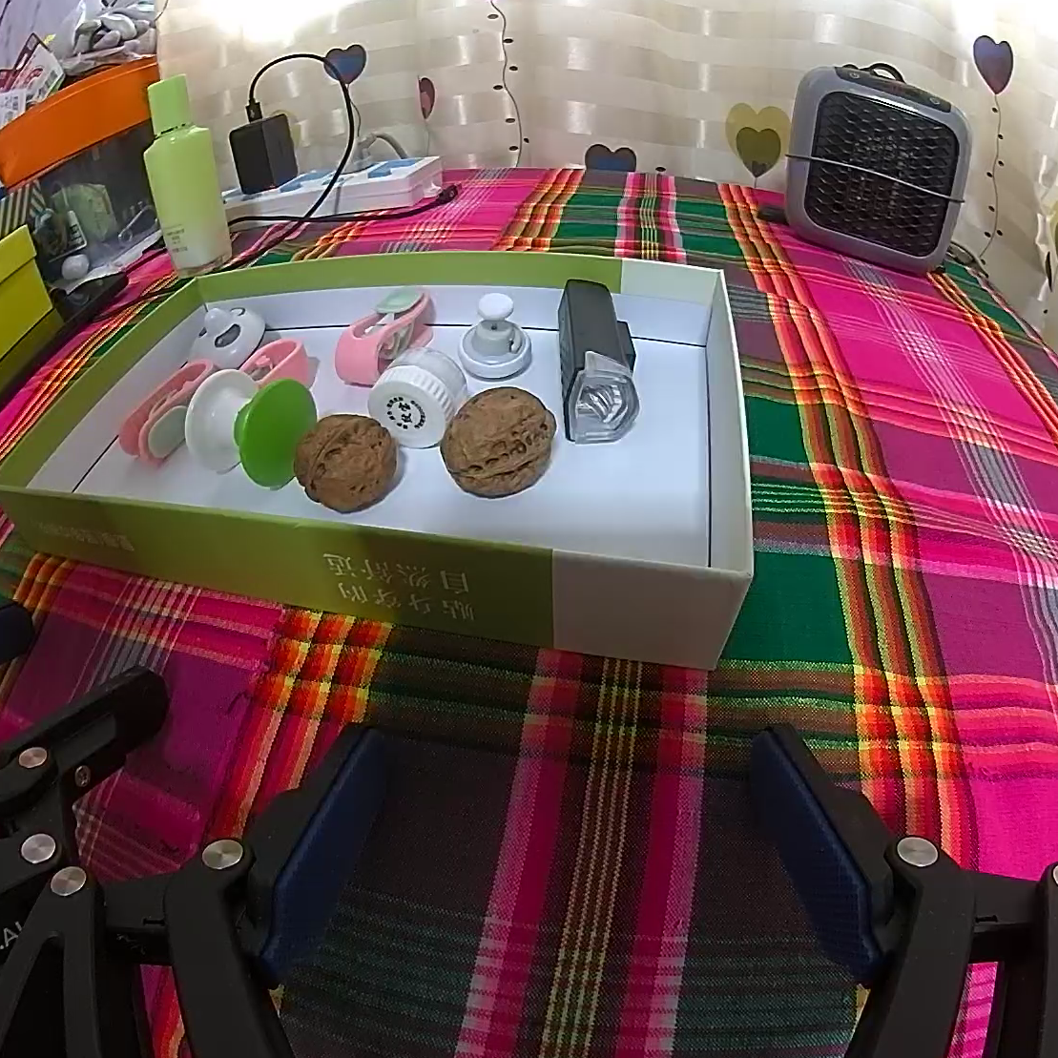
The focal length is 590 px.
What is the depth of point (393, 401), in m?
0.163
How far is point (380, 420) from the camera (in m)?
0.170
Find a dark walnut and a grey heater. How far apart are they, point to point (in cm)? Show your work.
Dark walnut: pixel (496, 447), depth ≈ 14.7 cm
Grey heater: pixel (878, 155), depth ≈ 24.6 cm
Difference in the image plane ≈ 30.5 cm
Depth difference = 24.6 - 14.7 = 9.9 cm
Distance = √(difference in the image plane² + depth difference²) = √(30.5² + 9.9²) = 32.1 cm
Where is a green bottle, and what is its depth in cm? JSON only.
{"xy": [183, 172], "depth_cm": 24.9}
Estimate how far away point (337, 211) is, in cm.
35.5
